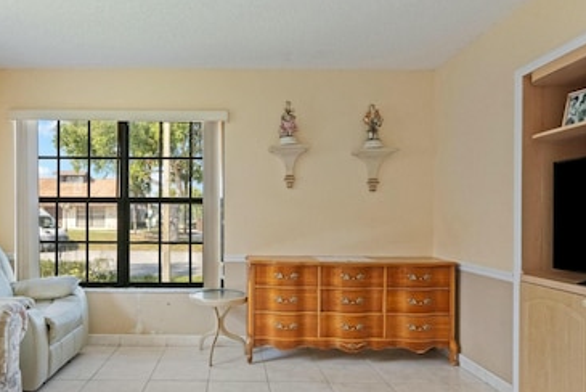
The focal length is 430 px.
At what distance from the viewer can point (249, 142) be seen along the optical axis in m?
3.79

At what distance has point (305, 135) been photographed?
12.7ft

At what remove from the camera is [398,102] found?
3998 millimetres

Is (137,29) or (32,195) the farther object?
(32,195)

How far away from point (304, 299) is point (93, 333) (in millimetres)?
1863

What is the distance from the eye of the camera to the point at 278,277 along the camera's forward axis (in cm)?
331

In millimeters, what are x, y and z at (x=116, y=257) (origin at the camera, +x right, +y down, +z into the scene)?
(-1622, 566, 3723)

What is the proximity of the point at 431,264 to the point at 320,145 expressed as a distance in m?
1.33

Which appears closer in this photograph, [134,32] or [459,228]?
[134,32]

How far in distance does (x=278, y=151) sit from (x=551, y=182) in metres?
1.93

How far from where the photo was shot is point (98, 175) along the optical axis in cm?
373

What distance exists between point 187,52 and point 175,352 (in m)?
2.42

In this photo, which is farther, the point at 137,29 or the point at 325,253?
the point at 325,253

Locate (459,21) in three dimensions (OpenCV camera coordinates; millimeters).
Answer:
(1055, -1125, 3103)

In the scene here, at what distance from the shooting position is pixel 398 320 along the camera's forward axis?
3.41m

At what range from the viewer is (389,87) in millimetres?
3989

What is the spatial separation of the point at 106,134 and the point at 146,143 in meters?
0.37

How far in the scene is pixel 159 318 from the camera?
3600 millimetres

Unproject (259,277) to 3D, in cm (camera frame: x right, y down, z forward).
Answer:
(-28, 64, 333)

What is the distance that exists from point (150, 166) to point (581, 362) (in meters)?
3.28

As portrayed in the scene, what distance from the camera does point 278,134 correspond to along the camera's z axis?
3833mm
